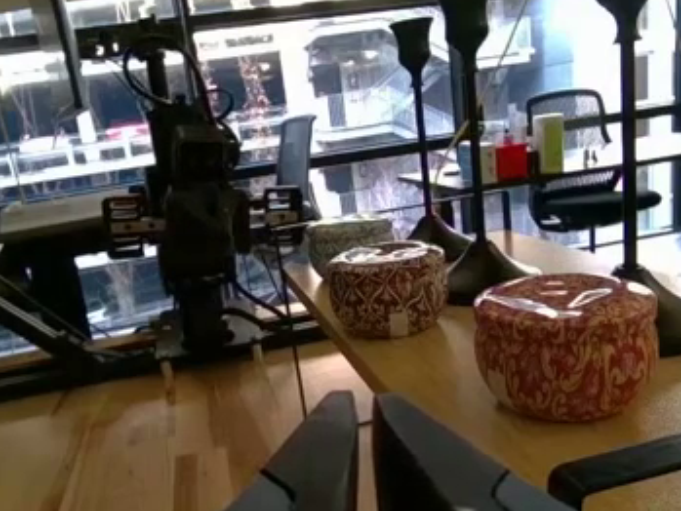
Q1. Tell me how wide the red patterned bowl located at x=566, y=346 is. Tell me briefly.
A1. The true width of the red patterned bowl located at x=566, y=346 is 62 mm.

